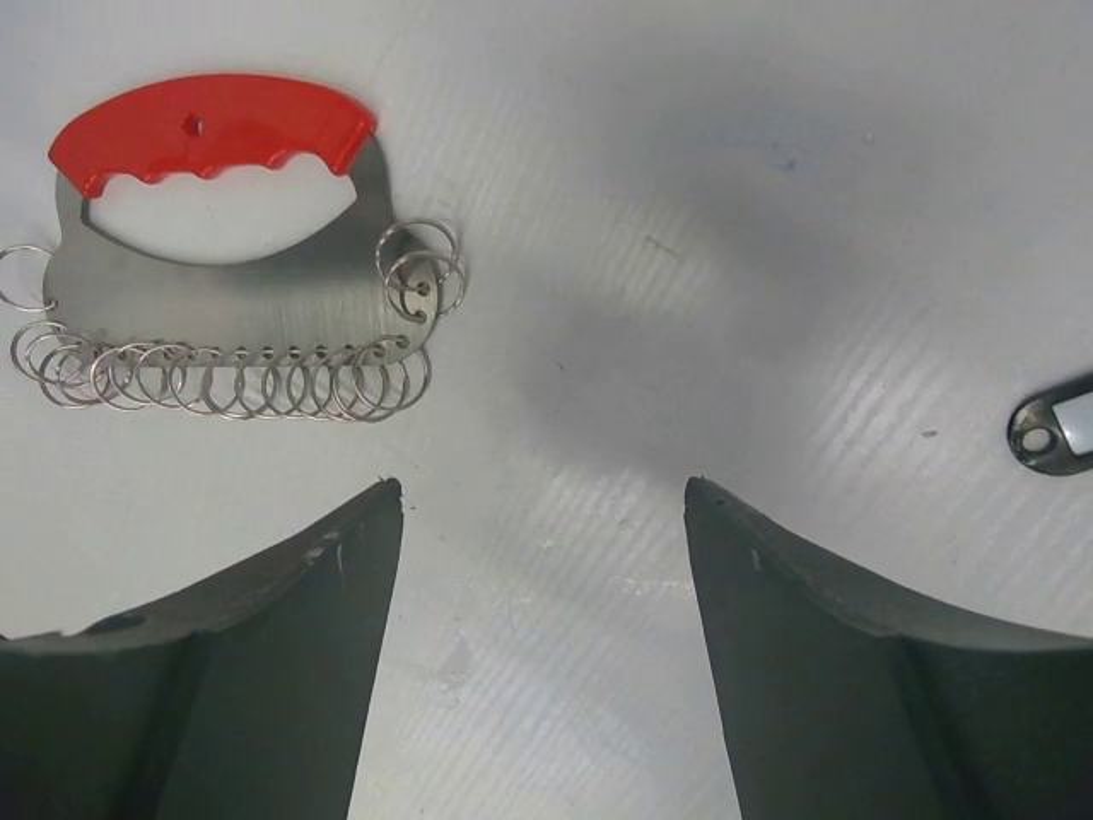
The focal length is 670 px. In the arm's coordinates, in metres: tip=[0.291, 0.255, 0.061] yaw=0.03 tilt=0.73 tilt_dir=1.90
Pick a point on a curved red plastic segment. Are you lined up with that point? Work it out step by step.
Curved red plastic segment: at (207, 123)
Spot straight below the gripper: (587, 448)
Gap right in the image ≈ -0.117 m
Gap up in the image ≈ 0.097 m
Image right, in the arm's axes = (cos(yaw), sin(yaw)) = (cos(0.03), sin(0.03)) = (1.000, 0.030)
Image up, in the arm's axes = (-sin(yaw), cos(yaw)) = (-0.030, 1.000)
Move = gap right * image right + gap up * image up = -0.117 * (1.000, 0.030) + 0.097 * (-0.030, 1.000) = (-0.120, 0.093) m
Goal = tip + move = (0.291, 0.255) + (-0.120, 0.093) = (0.171, 0.348) m
Length of the move = sqrt((-0.120)^2 + 0.093^2) = 0.152 m
Lined up (within 0.02 m)? 0.152 >= 0.02, so no
